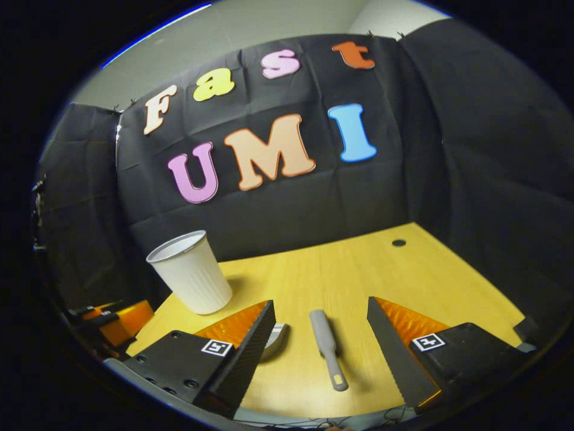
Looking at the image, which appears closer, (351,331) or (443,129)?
(351,331)

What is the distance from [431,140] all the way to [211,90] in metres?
0.70

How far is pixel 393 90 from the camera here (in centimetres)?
37.9

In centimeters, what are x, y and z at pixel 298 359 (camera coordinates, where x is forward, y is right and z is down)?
(19.7, 0.5, 22.8)

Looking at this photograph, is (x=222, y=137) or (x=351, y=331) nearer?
(x=351, y=331)

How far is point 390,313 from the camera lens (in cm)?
9.8

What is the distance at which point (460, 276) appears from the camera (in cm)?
22.6

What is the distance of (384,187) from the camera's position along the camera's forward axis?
1.523ft

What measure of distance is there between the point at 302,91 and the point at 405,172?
0.39 m

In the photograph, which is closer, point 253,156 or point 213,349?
point 213,349

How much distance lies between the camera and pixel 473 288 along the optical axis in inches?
7.15

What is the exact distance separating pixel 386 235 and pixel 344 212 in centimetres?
14.3

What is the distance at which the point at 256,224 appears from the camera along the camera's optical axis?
0.56m

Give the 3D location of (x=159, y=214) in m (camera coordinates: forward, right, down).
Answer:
(0.607, -0.484, -0.007)

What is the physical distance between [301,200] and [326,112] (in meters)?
0.29

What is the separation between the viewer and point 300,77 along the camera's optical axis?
0.41 m

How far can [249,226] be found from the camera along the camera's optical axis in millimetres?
567
